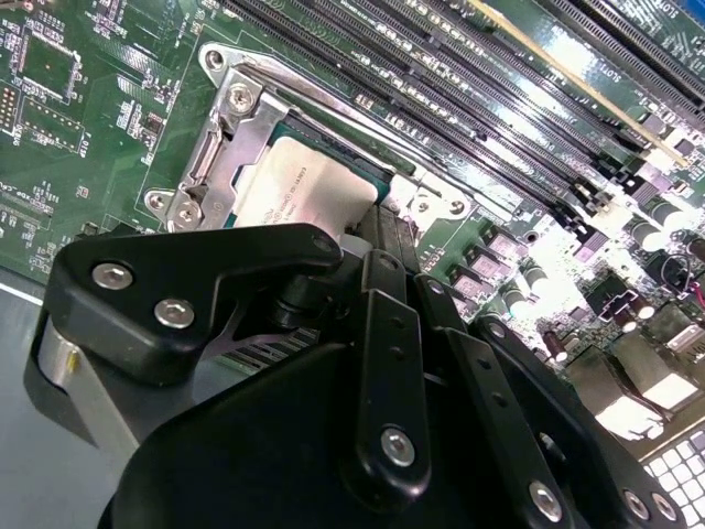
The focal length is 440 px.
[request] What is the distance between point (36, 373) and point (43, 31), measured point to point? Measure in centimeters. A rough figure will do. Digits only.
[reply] 11
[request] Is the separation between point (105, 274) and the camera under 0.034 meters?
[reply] No.
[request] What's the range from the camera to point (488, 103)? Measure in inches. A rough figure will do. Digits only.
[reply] 5
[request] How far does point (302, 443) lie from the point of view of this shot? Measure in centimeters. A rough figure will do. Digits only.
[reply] 7
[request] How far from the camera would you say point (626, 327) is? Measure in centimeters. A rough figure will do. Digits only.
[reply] 17
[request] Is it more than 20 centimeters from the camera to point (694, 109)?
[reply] No.
